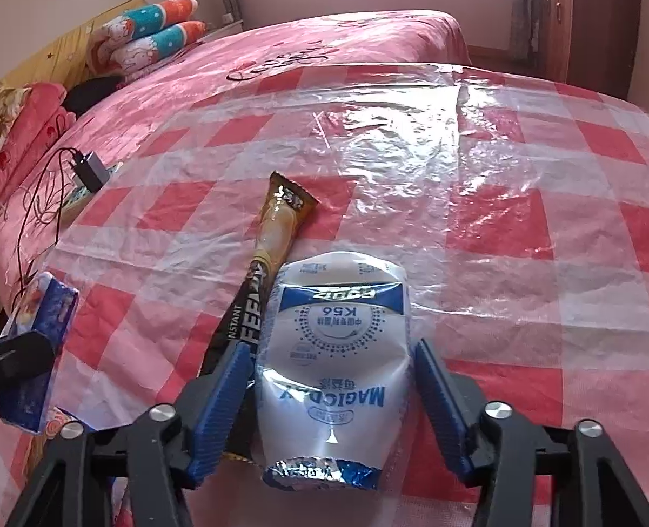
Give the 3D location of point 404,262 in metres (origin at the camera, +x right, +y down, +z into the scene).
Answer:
(0.038, 0.000, 0.156)

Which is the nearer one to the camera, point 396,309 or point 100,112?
point 396,309

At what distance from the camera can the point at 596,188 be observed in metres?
0.155

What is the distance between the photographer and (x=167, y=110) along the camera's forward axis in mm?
769

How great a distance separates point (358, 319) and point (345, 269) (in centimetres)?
2.6

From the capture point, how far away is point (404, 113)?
25.2 centimetres

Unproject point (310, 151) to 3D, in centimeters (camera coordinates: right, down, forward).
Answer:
(-1.0, -8.4, 24.0)

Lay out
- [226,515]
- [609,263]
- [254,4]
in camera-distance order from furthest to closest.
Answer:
[254,4] → [609,263] → [226,515]

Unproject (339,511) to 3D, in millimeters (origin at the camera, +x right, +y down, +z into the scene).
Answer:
(4, 87, 93)

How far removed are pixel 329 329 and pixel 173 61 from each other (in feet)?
6.901

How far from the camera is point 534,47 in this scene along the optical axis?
1515mm

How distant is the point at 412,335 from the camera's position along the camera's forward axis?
131 mm

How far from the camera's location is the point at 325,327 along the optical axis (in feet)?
0.372

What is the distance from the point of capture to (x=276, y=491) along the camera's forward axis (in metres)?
0.101

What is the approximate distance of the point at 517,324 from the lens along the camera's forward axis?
0.398 feet

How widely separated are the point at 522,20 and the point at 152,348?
2.539 metres

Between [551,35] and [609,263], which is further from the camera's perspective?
[551,35]

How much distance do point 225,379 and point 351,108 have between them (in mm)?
260

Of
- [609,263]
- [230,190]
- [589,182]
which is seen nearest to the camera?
[609,263]

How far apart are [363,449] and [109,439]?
73 mm

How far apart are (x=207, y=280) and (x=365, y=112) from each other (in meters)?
0.193

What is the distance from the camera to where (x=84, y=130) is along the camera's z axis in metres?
1.056
